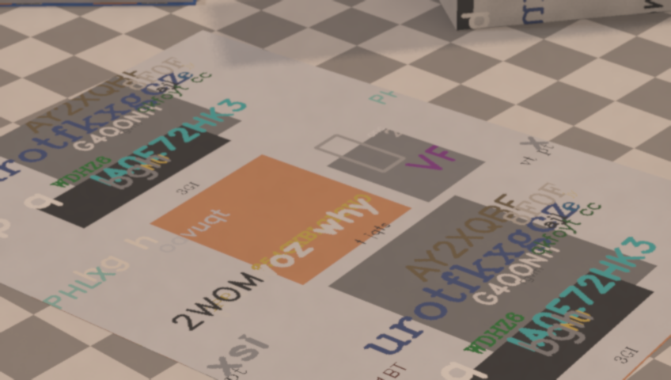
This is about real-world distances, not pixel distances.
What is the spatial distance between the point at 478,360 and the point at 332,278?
0.240ft

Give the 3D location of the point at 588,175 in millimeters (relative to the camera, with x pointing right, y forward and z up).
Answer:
(101, 763, 6)

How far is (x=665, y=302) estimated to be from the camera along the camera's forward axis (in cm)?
68.2

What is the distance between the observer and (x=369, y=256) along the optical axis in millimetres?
711

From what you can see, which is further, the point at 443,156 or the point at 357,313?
the point at 443,156

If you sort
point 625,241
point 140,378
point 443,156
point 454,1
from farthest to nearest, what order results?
1. point 454,1
2. point 443,156
3. point 625,241
4. point 140,378

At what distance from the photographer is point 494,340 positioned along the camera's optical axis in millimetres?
662

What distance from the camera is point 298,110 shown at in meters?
0.816

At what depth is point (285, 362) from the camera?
2.140 ft

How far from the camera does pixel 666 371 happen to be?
645 millimetres

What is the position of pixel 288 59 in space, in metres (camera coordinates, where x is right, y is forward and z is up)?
(-0.021, 0.859, 0.058)

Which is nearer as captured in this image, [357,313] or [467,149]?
[357,313]

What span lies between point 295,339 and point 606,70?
0.816 ft

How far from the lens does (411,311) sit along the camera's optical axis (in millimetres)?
679

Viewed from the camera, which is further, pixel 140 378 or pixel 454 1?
pixel 454 1

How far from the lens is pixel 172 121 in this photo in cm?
80.8

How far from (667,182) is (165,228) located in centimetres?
19.9

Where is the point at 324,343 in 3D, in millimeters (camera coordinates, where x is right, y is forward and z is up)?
(-4, 662, -53)

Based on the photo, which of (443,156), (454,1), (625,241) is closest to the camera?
(625,241)

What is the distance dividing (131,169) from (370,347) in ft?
0.525

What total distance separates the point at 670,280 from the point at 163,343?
18.5 centimetres

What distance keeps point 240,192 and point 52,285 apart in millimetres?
93

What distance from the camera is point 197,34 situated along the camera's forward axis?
88.4 cm
